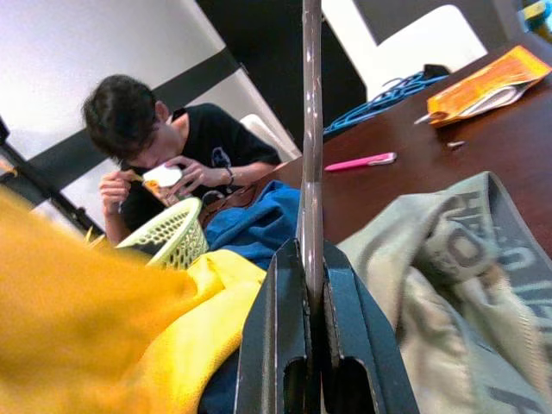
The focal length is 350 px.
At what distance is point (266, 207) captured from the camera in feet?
1.16

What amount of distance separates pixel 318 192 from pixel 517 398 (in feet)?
0.35

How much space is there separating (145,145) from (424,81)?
0.69 m

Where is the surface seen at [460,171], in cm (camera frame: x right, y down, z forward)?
(17.0, -3.0, 31.7)

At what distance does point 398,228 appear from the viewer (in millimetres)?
204

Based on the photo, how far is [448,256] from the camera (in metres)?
0.19

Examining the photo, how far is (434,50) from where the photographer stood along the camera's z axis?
31.69 inches

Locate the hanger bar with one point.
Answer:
(311, 129)

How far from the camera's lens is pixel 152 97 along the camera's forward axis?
90.8cm

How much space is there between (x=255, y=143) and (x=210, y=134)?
0.17m

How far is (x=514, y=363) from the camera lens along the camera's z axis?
141 mm

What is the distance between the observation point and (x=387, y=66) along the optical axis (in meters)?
0.89

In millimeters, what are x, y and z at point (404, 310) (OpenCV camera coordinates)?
(61, 50, 163)

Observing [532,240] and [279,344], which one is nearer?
[279,344]

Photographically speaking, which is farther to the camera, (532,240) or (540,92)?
(540,92)

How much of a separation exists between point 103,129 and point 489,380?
890 mm

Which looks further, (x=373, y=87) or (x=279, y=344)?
(x=373, y=87)

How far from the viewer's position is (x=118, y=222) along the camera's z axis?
36.86 inches
